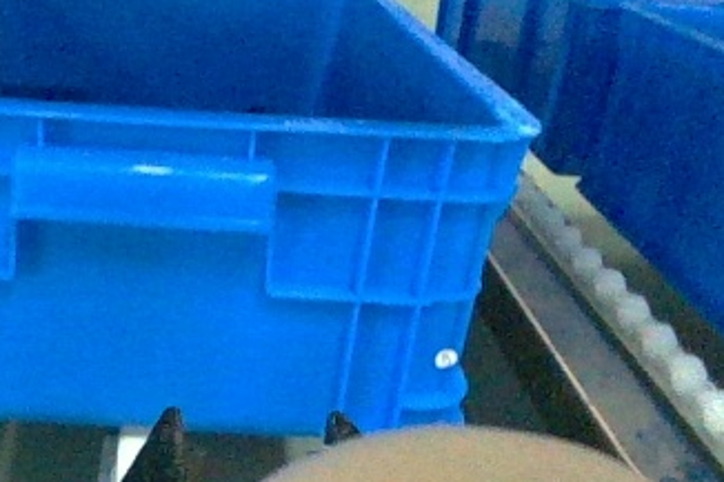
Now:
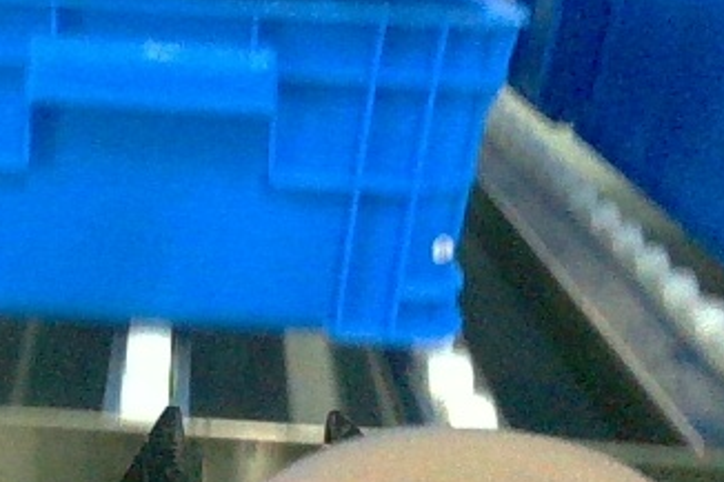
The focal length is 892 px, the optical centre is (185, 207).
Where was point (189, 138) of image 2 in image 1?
[182, 250]
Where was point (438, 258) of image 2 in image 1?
[441, 364]
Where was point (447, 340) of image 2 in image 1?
hidden
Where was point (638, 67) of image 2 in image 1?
[645, 125]
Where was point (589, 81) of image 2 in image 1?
[594, 133]
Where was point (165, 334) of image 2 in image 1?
hidden
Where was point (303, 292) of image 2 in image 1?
[300, 398]
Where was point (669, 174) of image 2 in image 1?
[677, 239]
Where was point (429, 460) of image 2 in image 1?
on the gripper
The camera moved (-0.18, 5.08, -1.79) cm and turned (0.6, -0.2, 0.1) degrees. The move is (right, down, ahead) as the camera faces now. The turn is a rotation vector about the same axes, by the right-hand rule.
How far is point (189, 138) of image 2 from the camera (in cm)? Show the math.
Same point in image 1: (182, 250)
Lens distortion: small
Without the rotation = (182, 250) rotated by (-0.6, 0.2, -0.1) degrees = (185, 259)
Shift in y = 259 - 138 = 121 px
Pixels from centre = 259 - 207 = 52 px
Depth = (focal length * move down - pixels from centre * move ahead) / shift = (892 * 5.08 - 52 * (-1.79)) / 121 = (4531.36 - (-93.08)) / 121 = 4624.44 / 121 = 38.2 cm
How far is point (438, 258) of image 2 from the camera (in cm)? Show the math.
Same point in image 1: (441, 364)
Lens distortion: small
Without the rotation = (441, 364) rotated by (-0.6, 0.2, -0.1) degrees = (445, 373)
Shift in y = 373 - 258 = 115 px
Pixels from centre = 373 - 207 = 166 px
Depth = (focal length * move down - pixels from centre * move ahead) / shift = (892 * 5.08 - 166 * (-1.79)) / 115 = (4531.36 - (-297.14)) / 115 = 4828.5 / 115 = 42.0 cm
